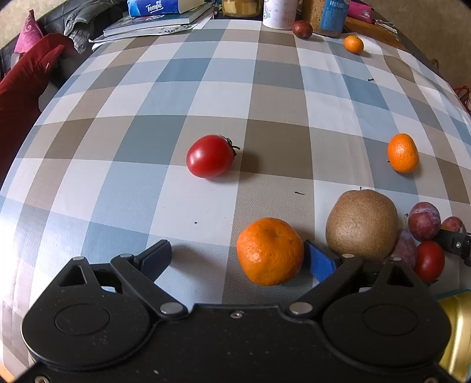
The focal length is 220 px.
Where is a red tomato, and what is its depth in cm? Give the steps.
Location: (210, 155)
Edges: (200, 177), (221, 135)
Span in pixels = sqrt((221 - 200)^2 + (177 - 135)^2) = 47 px
Real span: about 3.7 cm
Distance from the camera = focal length * real span / span in pixels = 220 * 3.7 / 47 = 17.3 cm
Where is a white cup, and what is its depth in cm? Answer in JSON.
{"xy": [278, 14], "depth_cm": 30.7}
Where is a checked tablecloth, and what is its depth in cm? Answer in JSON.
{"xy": [265, 97], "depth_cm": 23.3}
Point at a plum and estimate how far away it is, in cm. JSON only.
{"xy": [302, 29], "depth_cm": 29.8}
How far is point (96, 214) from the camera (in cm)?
16.9
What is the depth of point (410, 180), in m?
0.185
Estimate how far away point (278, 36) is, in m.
0.318
